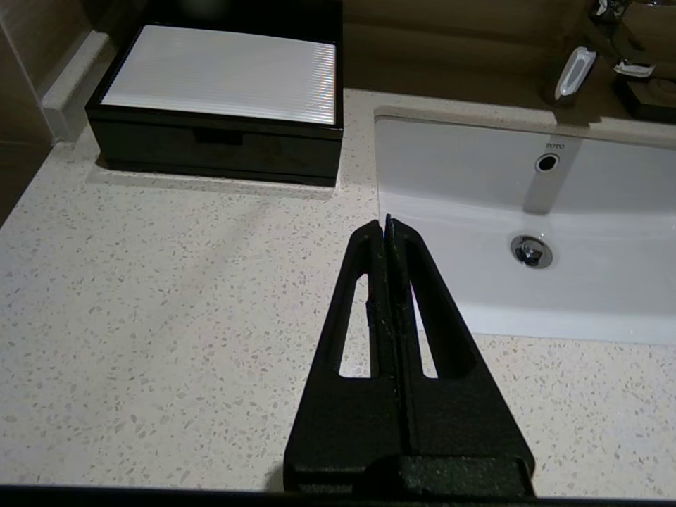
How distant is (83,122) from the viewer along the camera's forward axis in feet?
1.495

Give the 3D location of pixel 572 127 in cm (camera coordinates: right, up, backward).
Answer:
(29.2, 15.7, -56.8)

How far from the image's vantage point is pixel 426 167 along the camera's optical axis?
0.606 m

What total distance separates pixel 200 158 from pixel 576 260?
50.4 cm

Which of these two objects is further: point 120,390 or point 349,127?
point 349,127

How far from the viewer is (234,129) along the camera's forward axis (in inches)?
15.41

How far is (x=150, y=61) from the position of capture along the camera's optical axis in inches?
16.83

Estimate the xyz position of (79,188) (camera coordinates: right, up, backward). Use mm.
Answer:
(-228, 57, -409)

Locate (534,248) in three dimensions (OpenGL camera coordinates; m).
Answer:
(0.272, 0.007, -0.632)

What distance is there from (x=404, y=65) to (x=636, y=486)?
519 mm

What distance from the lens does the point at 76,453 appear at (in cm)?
27.7

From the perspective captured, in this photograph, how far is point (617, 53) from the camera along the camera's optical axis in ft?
1.498

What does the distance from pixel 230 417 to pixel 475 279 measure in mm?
382

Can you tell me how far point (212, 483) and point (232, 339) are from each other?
0.315 ft

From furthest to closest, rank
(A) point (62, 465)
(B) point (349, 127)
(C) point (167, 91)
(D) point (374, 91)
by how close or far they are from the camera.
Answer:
(D) point (374, 91) > (B) point (349, 127) > (C) point (167, 91) > (A) point (62, 465)

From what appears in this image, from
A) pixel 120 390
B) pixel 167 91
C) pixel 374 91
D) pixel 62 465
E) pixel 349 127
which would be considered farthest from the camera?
pixel 374 91

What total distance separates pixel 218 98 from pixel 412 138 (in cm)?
26.1

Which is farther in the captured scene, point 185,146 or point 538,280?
point 538,280

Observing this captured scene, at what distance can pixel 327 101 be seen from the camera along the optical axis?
0.422 m

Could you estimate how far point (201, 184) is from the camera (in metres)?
0.429

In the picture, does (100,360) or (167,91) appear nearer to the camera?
(100,360)

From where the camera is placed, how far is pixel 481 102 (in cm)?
57.7

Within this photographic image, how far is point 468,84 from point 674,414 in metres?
0.436
